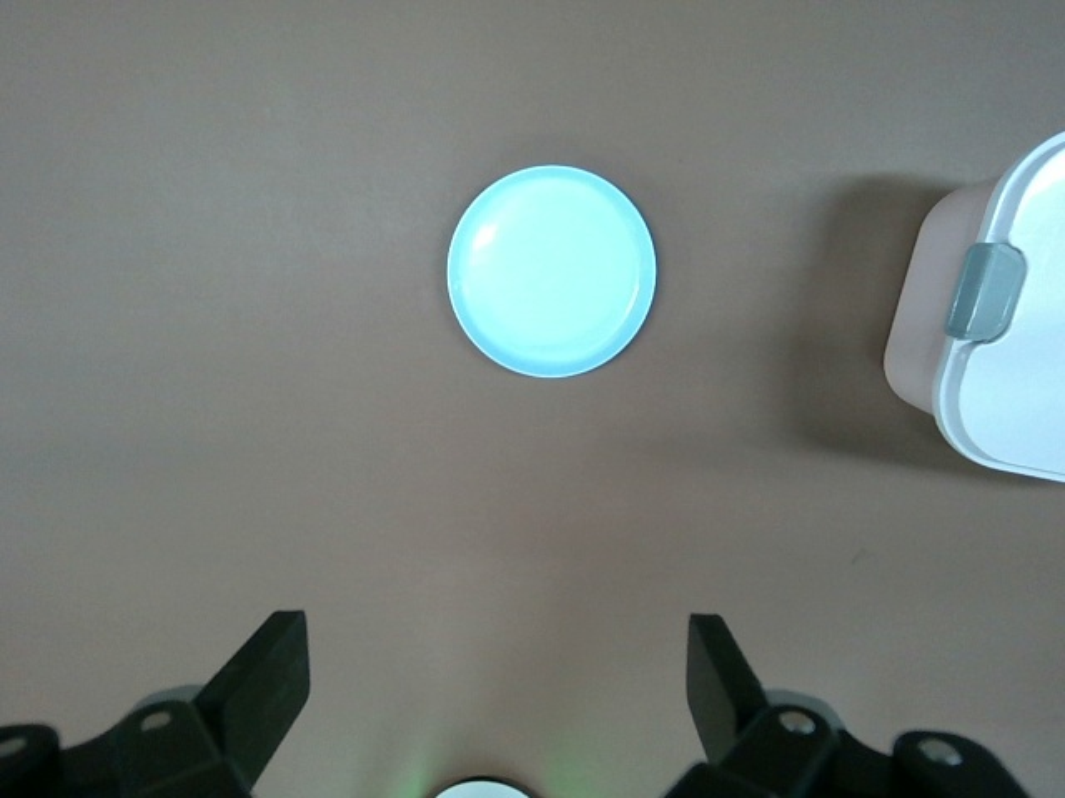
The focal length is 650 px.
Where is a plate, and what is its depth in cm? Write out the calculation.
Location: (553, 250)
Endpoints: (551, 167), (551, 376)
Apparent size = 376 - 167 = 209 px
True size: about 18.4 cm
Distance = focal length * true size / apparent size = 650 * 18.4 / 209 = 57.2 cm
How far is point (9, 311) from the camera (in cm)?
61.4
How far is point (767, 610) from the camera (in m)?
0.657
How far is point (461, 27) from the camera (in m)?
0.549
